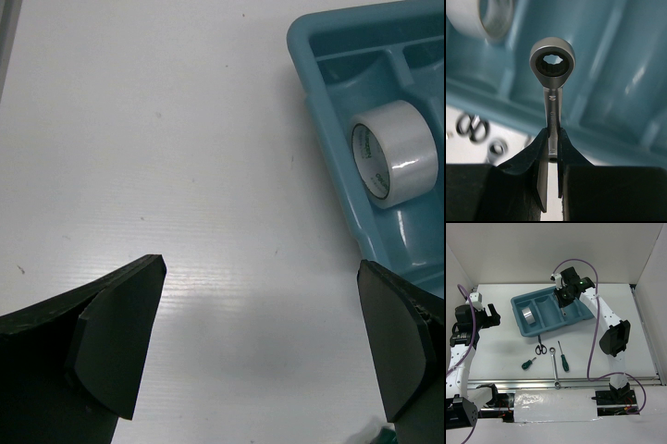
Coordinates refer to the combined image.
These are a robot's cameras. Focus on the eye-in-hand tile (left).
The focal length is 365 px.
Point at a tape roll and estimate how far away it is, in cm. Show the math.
Pixel: (395, 153)
Opposite edges: (377, 108), (412, 198)
Apparent size = sqrt((412 - 377)^2 + (198 - 108)^2) = 97 px
Real size ≈ 9.3 cm
Depth = focal length * real size / apparent size = 365 * 9.3 / 97 = 35.0 cm
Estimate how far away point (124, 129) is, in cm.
37.9
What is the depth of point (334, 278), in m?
0.387
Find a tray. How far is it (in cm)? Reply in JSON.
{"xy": [303, 48], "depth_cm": 33.9}
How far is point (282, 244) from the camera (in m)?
0.384
